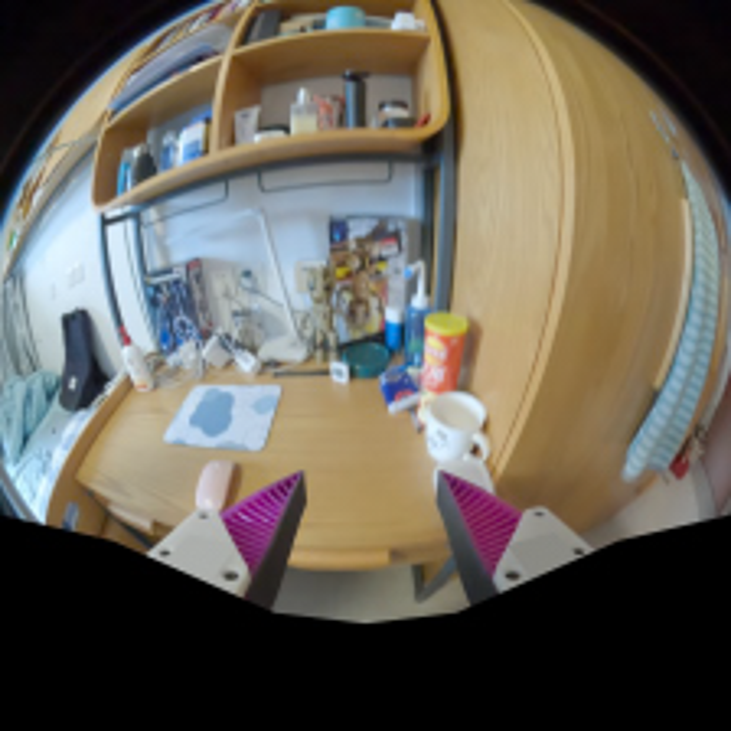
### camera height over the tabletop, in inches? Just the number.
16.2

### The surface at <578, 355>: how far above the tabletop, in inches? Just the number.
10.2

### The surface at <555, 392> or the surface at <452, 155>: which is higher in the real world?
surface at <452, 155>

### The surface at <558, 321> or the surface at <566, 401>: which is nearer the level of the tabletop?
surface at <566, 401>

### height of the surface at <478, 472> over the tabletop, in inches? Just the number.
1.8

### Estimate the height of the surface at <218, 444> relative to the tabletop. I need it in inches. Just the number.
0.0

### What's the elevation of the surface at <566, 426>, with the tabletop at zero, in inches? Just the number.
5.3

